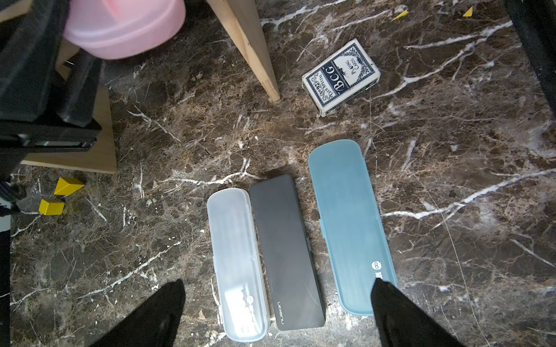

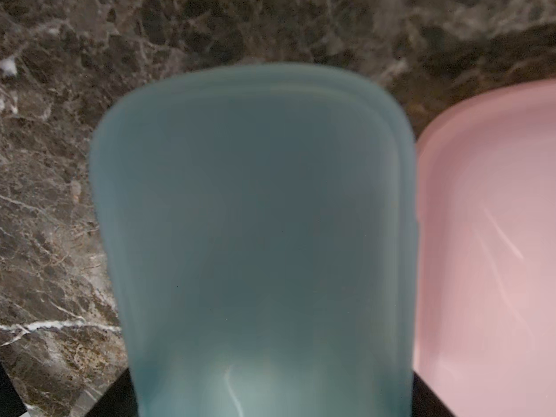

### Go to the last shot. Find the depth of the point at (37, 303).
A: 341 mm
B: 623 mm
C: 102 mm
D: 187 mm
D

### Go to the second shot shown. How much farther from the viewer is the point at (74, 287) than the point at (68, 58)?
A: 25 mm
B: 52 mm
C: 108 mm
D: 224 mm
B

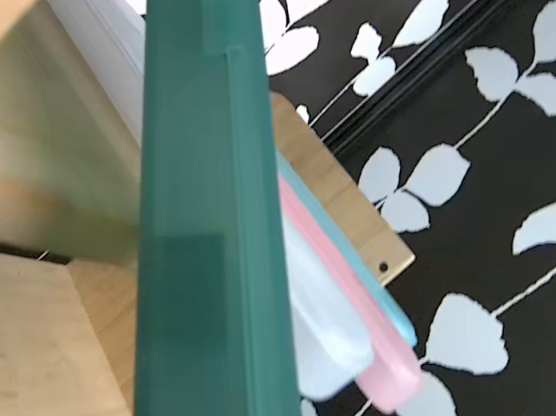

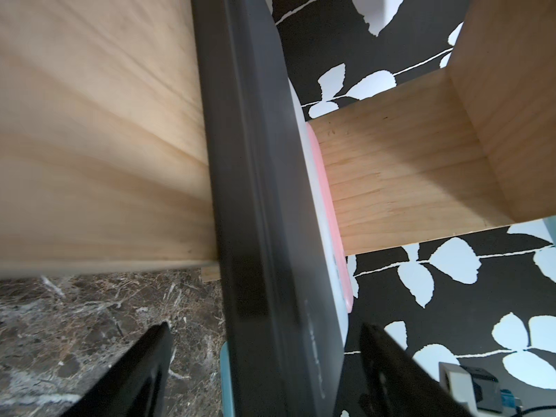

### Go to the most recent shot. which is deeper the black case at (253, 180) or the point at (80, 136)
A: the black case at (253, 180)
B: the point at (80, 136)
A

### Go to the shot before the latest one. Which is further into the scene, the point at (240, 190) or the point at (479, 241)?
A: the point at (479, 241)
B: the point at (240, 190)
A

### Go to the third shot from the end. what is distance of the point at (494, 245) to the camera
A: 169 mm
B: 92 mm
B

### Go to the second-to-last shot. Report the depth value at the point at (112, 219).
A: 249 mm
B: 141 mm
B

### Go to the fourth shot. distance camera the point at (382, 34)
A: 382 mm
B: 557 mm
A

